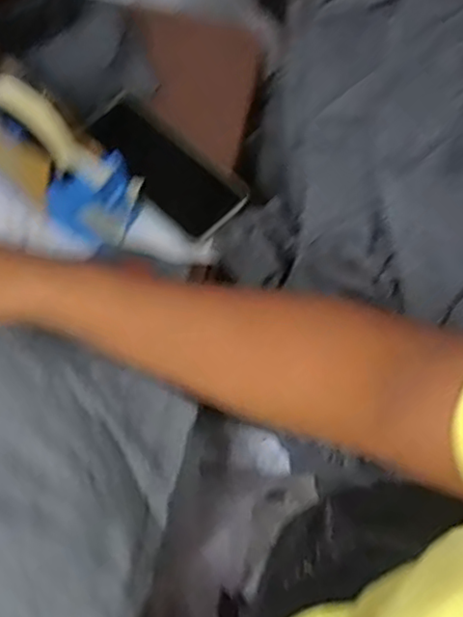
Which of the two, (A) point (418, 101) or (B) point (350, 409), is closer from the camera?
(B) point (350, 409)

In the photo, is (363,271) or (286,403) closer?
(286,403)

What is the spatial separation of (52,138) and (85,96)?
11.9cm

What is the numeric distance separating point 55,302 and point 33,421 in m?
0.148

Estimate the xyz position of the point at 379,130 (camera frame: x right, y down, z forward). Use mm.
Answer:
(138, -167, 621)

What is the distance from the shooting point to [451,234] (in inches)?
20.66

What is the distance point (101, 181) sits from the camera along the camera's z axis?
1.729 ft

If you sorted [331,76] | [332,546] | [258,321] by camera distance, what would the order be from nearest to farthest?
[258,321] → [332,546] → [331,76]

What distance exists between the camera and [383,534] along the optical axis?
0.397m

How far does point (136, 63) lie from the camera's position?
25.64 inches

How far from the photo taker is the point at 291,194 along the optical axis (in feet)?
2.101

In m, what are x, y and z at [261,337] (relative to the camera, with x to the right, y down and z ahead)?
(0.016, 0.015, 0.345)

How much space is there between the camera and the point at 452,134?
594 millimetres

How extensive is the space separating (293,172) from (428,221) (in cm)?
16.8

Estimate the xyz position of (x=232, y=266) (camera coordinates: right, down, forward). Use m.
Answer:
(0.001, -0.037, 0.583)

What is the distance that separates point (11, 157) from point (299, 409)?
349mm

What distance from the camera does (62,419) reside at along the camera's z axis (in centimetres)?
47.1

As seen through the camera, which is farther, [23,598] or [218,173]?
[218,173]

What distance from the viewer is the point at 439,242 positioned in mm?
520

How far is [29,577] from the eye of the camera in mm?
427

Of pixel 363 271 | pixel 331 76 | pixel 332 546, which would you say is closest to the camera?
pixel 332 546

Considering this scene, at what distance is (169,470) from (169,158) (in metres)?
0.320

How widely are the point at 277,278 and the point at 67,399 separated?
0.201m
